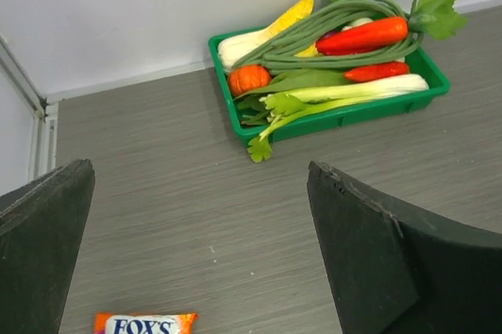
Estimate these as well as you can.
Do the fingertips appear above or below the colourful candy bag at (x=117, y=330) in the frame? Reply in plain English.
The fingertips appear above the colourful candy bag at (x=117, y=330) in the frame.
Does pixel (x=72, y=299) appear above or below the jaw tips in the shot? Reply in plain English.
Pixel (x=72, y=299) appears below the jaw tips in the shot.
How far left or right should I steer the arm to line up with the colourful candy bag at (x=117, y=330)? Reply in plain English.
The side-to-side move that centers the gripper on the colourful candy bag at (x=117, y=330) is 11 cm to the left.
